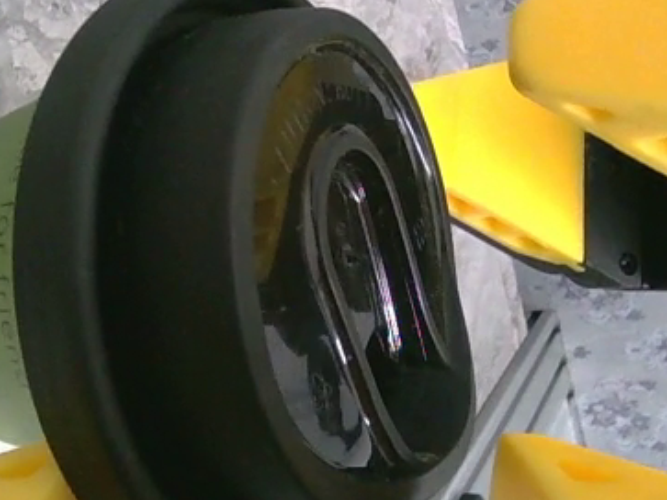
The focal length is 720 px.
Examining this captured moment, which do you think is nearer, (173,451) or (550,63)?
(173,451)

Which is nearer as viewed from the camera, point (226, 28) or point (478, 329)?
point (226, 28)

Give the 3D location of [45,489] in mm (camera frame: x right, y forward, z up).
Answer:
(-30, 74, -25)

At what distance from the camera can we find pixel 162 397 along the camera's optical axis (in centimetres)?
8.2

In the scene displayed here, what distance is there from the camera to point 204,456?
0.271 ft

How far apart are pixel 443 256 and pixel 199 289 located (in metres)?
0.068

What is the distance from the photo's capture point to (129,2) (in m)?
0.092

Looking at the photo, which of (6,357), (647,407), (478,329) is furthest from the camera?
(647,407)

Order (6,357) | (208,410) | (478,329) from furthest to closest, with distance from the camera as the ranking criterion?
(478,329)
(6,357)
(208,410)

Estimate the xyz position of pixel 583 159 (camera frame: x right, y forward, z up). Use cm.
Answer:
(6.3, 18.6, 2.3)

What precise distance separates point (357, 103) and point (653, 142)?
47 millimetres

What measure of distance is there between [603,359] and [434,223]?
1.705 ft

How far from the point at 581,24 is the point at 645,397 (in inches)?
21.80

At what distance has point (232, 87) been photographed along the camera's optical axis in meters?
0.086

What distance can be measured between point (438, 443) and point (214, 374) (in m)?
0.054

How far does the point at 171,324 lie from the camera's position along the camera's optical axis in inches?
3.14

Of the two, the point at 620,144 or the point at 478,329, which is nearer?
the point at 620,144

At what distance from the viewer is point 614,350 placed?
1.959ft

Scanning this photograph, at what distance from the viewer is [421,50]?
0.435 m

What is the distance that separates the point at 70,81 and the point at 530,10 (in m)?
0.073

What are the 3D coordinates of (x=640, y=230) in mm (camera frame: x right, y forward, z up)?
(80, 192, 5)

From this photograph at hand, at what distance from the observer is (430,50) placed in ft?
1.460

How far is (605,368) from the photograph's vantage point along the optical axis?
0.607 meters
